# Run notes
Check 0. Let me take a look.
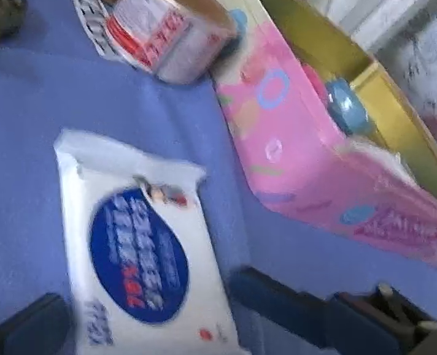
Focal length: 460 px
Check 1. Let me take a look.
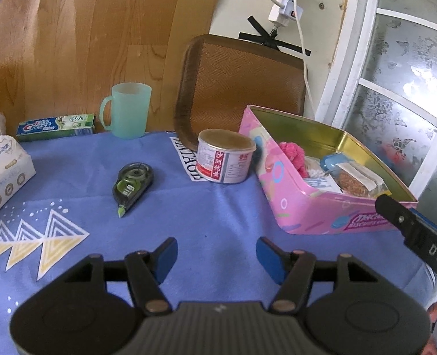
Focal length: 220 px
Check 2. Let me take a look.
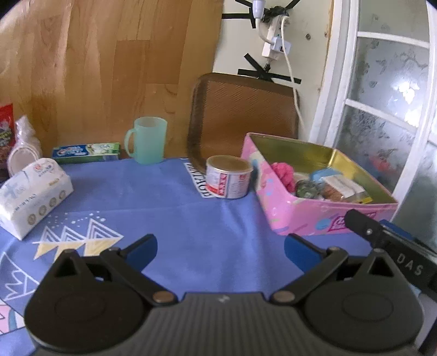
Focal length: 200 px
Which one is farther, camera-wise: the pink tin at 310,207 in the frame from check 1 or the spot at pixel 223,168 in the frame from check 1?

the spot at pixel 223,168 in the frame from check 1

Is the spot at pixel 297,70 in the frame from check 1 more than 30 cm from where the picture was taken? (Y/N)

Y

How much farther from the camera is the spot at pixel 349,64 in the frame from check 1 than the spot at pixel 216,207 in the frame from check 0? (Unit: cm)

26.7 cm

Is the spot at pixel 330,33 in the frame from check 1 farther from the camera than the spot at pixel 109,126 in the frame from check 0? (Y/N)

Y

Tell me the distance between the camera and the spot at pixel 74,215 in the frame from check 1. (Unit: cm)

approx. 19.9 cm

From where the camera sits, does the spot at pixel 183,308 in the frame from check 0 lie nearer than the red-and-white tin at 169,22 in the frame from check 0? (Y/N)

Y

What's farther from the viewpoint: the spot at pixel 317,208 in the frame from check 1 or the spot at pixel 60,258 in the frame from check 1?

the spot at pixel 317,208 in the frame from check 1

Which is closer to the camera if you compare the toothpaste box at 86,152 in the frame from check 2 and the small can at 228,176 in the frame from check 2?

the small can

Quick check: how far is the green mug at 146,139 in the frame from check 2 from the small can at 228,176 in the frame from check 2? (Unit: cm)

approx. 21.7 cm

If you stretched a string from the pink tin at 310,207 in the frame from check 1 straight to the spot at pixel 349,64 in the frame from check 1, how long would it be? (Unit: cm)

approx. 58.0 cm

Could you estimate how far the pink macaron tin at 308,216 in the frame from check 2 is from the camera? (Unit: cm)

approx. 27.8 cm

